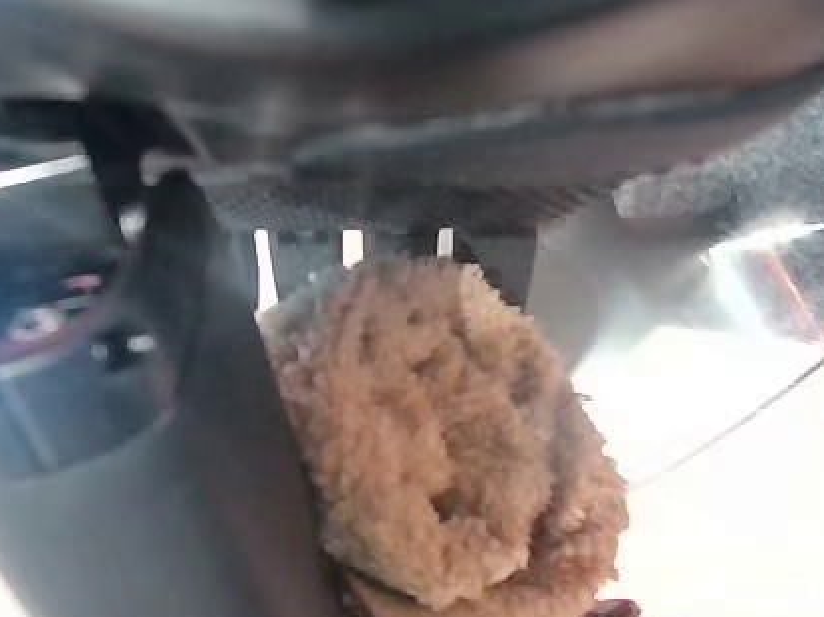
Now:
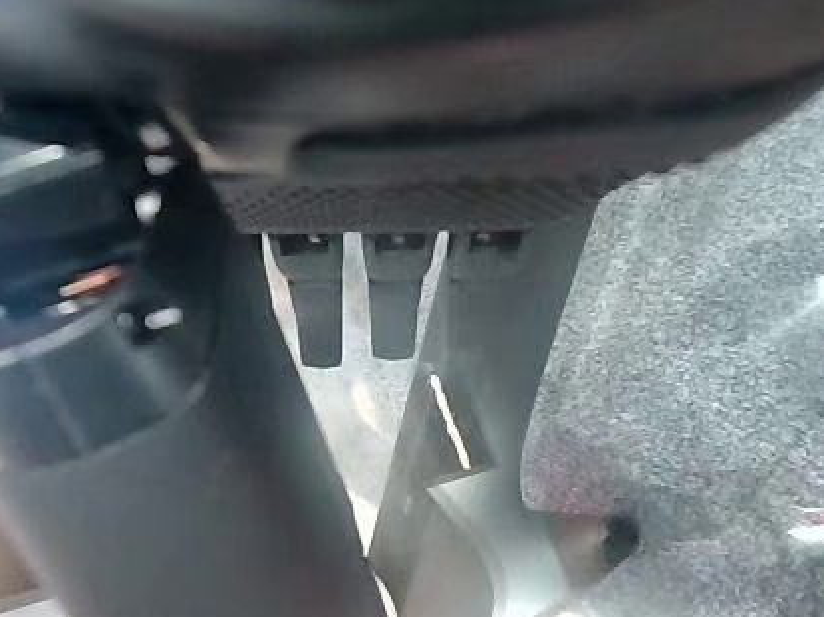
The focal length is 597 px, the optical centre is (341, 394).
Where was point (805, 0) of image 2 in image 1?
on the gripper
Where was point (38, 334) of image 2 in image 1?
moved
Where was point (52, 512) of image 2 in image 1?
on the gripper
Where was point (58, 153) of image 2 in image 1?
moved
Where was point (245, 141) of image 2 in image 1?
on the gripper
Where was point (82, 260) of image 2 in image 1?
on the gripper
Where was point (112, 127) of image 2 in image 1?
on the gripper
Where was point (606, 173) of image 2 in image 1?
on the gripper
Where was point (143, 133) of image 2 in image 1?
on the gripper
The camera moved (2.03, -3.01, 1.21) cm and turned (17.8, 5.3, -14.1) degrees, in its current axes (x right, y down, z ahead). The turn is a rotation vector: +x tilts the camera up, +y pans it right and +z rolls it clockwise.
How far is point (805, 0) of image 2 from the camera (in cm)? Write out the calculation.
In image 1: it moves with the camera, so can't triangulate
Estimated depth ≈ 4.9 cm
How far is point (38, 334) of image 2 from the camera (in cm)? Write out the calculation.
In image 1: it moved, so can't triangulate
Estimated depth ≈ 6.2 cm
